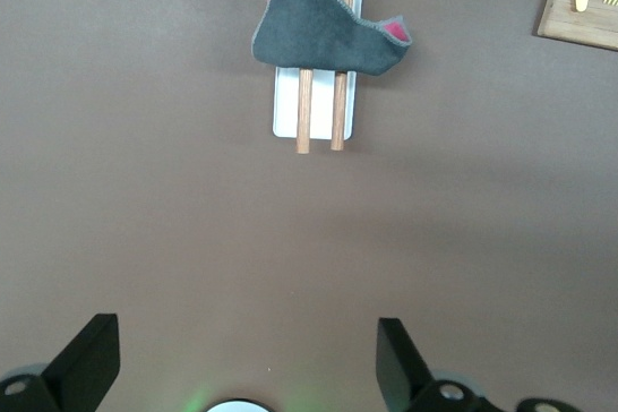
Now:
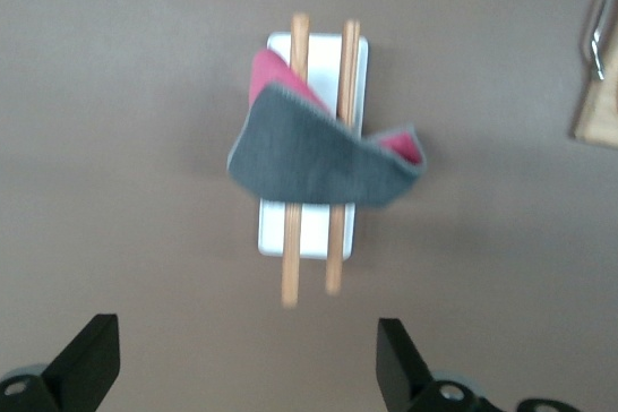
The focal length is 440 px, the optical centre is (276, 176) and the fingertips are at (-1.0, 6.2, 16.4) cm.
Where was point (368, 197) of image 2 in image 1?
[365, 65]
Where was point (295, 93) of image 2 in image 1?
out of view
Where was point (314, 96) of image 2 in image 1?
out of view
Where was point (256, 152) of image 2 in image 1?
[276, 27]
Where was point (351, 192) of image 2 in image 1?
[351, 60]
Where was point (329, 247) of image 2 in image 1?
[334, 113]
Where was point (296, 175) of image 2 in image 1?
[309, 42]
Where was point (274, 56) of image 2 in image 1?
out of view
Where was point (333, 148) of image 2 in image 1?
[337, 22]
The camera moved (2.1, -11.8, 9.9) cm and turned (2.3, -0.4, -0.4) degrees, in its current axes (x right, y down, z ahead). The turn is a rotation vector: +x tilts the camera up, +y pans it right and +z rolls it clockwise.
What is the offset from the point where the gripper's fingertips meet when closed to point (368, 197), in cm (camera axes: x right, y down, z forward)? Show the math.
In image 1: (365, 65)
Lens distortion: small
Without the rotation = (365, 65) rotated by (-2.3, 0.4, 0.4) degrees = (368, 84)
Disparity in y = 84 − 197 = -113 px
Pixels from centre = 84 − 176 = -92 px
Depth = (focal length × move down − pixels from centre × move ahead) ÷ disparity = (440 × (-11.8) − (-92) × 9.9) ÷ (-113) = (-5192 − (-910.8)) ÷ (-113) = -4281.2 ÷ (-113) = 37.9 cm
Right of the camera = (x − centre x) × depth ÷ focal length = (368 − 276) × 37.9 ÷ 440 = 7.9 cm
Down from the camera = (y − centre y) × depth ÷ focal length = (197 − 176) × 37.9 ÷ 440 = 1.8 cm
From the fingertips = (right, down, depth) − fingertips = (7.9, 1.8, 37.9) − (-1.0, 6.2, 16.4) = (8.9, -4.4, 21.5) cm
If I closed now, would that point be between the fingertips? no
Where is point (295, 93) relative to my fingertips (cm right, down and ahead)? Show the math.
In image 1: out of view, so can't triangulate
Depth by eye ≈ 34.3 cm
Right of the camera = (x − centre x) × depth ÷ focal length = (295 − 276) × 34.3 ÷ 440 = 1.5 cm
Down from the camera = (y − centre y) × depth ÷ focal length = (93 − 176) × 34.3 ÷ 440 = -6.5 cm
From the fingertips = (right, down, depth) − fingertips = (1.5, -6.5, 34.3) − (-1.0, 6.2, 16.4) = (2.5, -12.7, 17.9) cm
If I closed now, would that point be between the fingertips? no
